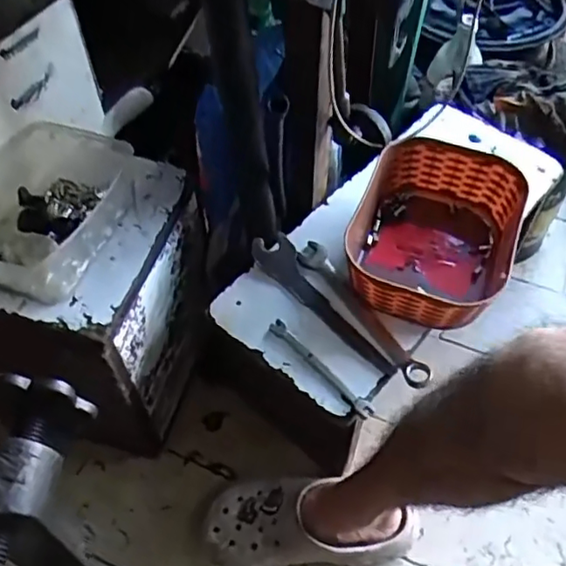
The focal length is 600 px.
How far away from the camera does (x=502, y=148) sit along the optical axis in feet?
2.548

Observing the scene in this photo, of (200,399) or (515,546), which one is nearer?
(515,546)

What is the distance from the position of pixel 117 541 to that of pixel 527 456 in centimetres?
55.4

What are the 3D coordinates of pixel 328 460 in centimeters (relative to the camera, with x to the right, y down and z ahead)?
(5.9, 23.0, 77.7)

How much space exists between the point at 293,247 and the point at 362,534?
336 millimetres

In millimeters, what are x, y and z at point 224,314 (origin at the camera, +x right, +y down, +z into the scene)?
(-60, 32, 626)

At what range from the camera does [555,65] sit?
1.285 meters

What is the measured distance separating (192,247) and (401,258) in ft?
0.805

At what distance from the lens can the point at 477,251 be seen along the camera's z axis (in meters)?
0.666

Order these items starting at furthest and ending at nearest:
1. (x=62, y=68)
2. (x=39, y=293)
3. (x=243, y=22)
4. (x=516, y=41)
(x=516, y=41) → (x=62, y=68) → (x=39, y=293) → (x=243, y=22)

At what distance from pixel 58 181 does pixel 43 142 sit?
4.4cm

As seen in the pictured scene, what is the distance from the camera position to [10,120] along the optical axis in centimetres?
58.8

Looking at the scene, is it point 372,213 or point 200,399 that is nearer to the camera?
point 372,213

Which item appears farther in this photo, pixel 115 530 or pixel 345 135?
pixel 115 530

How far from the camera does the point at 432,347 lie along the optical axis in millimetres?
872

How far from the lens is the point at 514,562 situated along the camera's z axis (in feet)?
2.320

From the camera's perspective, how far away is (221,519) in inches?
27.24

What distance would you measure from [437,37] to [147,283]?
2.795 ft

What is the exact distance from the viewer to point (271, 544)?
0.670 metres

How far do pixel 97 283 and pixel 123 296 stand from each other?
3.1 cm

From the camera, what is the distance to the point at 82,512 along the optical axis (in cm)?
74.4

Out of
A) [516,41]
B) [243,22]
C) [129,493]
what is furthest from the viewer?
[516,41]

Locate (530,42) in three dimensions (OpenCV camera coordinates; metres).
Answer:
(0.480, -0.466, 1.164)
